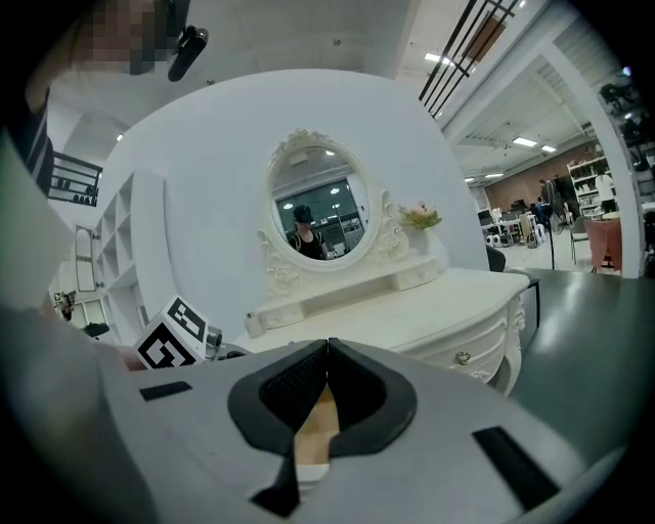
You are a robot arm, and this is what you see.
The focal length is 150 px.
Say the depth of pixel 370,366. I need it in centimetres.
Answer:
6.5
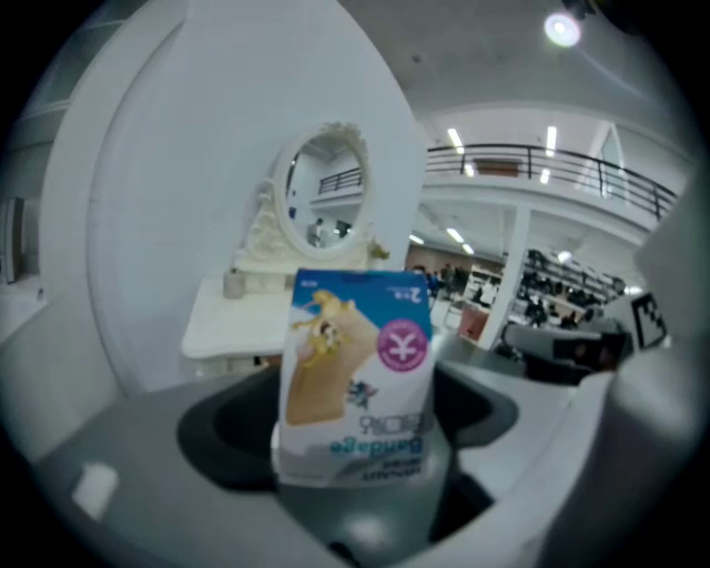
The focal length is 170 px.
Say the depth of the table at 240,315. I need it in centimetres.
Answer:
38.7
